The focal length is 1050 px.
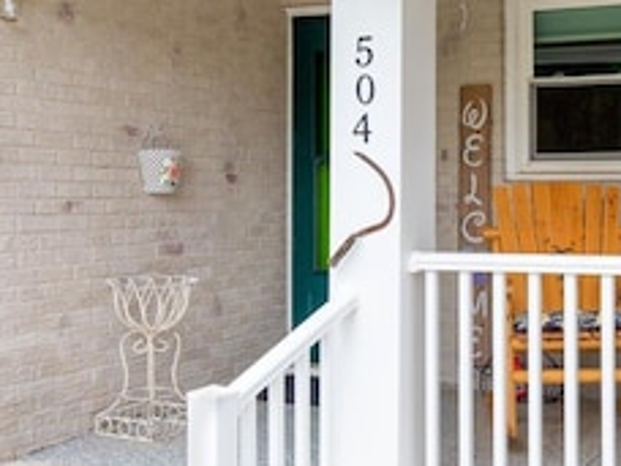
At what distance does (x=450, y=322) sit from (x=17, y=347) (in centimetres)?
208

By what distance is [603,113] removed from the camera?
16.6 ft

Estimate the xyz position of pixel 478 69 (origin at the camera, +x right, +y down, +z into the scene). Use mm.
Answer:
(865, -847, 5355)

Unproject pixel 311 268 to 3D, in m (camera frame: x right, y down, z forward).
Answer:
(0.02, 0.20, 5.92)

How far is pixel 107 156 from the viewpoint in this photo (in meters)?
4.85

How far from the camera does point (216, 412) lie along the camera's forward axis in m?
2.85

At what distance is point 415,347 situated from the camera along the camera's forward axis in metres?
3.58

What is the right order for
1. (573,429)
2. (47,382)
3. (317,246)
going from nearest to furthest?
1. (573,429)
2. (47,382)
3. (317,246)

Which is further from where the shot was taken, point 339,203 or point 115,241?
point 115,241

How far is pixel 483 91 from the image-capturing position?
5.34m

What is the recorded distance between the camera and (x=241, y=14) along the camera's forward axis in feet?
18.5

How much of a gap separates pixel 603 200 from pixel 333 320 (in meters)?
1.98

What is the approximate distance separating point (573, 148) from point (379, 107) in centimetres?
209

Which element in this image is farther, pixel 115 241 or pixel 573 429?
pixel 115 241

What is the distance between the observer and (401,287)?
334cm

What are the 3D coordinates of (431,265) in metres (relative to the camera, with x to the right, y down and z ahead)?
(0.39, 0.10, 3.31)

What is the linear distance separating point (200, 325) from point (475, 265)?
239 cm

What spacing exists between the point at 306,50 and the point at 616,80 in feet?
5.92

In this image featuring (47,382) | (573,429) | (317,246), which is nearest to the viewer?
(573,429)

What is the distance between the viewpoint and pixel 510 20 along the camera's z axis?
5240 mm

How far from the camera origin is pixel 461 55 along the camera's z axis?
540 cm

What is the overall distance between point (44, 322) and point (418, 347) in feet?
5.23

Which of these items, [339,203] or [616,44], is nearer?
[339,203]
